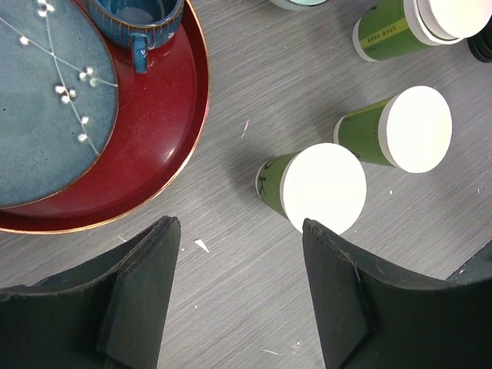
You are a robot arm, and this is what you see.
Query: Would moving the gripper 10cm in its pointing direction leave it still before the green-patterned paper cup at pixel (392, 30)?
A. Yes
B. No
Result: A
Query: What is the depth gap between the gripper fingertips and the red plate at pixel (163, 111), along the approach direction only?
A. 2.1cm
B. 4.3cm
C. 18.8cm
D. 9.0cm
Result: C
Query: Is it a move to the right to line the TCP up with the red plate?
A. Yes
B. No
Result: B
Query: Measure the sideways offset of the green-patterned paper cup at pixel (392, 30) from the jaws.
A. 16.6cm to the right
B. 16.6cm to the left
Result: A
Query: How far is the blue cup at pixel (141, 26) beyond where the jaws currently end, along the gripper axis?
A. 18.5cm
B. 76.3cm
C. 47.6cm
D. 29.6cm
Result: A
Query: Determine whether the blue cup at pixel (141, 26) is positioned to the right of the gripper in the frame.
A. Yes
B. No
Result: B
